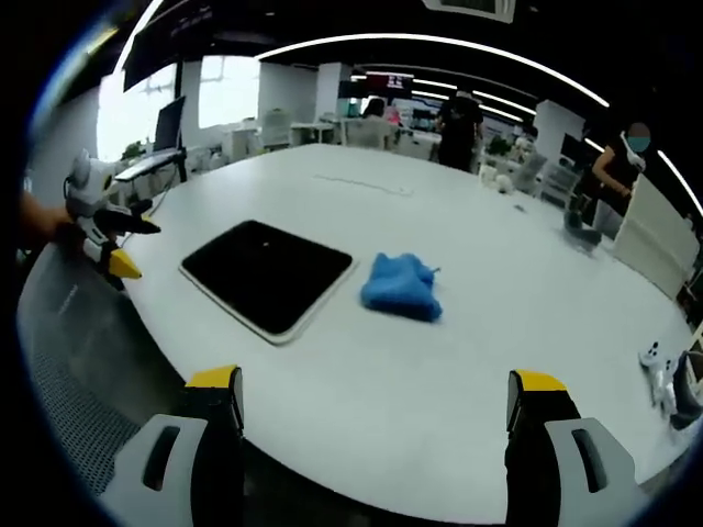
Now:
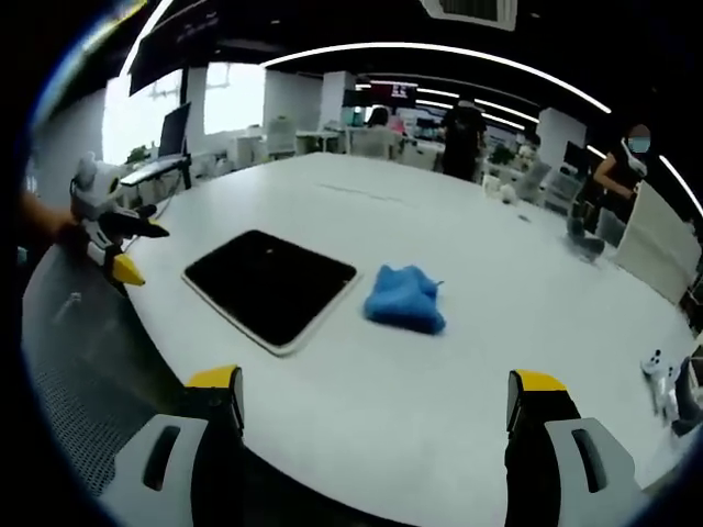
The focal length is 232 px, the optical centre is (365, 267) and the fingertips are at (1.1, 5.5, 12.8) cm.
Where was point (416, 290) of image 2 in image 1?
[413, 278]
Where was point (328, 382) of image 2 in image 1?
[326, 371]
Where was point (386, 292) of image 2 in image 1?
[382, 280]
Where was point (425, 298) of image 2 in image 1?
[422, 285]
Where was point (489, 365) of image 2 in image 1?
[486, 355]
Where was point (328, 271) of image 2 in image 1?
[325, 260]
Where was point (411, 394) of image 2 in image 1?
[408, 384]
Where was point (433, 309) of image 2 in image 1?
[430, 296]
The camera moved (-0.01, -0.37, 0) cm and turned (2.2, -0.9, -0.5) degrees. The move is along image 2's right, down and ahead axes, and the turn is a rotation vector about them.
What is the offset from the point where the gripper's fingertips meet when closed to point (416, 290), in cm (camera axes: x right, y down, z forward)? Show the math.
In image 1: (413, 278)
Lens distortion: small
Corrected for the turn = (413, 278) rotated by (-2.2, 0.9, 0.5) degrees = (417, 287)
Parallax in y = 287 - 290 = -3 px, too small to triangulate
Depth: about 24.9 cm
Right of the camera = (x - centre x) * depth / focal length = (416 - 365) * 24.9 / 232 = 5.5 cm
Down from the camera = (y - centre y) * depth / focal length = (290 - 267) * 24.9 / 232 = 2.5 cm
From the fingertips = (right, down, depth) - fingertips = (5.5, 2.5, 24.9) - (1.1, 5.5, 12.8) = (4.4, -3.0, 12.1) cm
Between the fingers? no
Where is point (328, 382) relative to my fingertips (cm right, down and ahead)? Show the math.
In image 1: (326, 371)
Lens distortion: small
Corrected for the turn = (326, 371) rotated by (-2.2, 0.9, 0.5) degrees = (328, 381)
Parallax in y = 381 - 382 = -1 px, too small to triangulate
Depth: about 18.4 cm
Right of the camera: about -3.2 cm
Down from the camera: about 10.1 cm
From the fingertips = (right, down, depth) - fingertips = (-3.2, 10.1, 18.4) - (1.1, 5.5, 12.8) = (-4.3, 4.6, 5.6) cm
Between the fingers? no
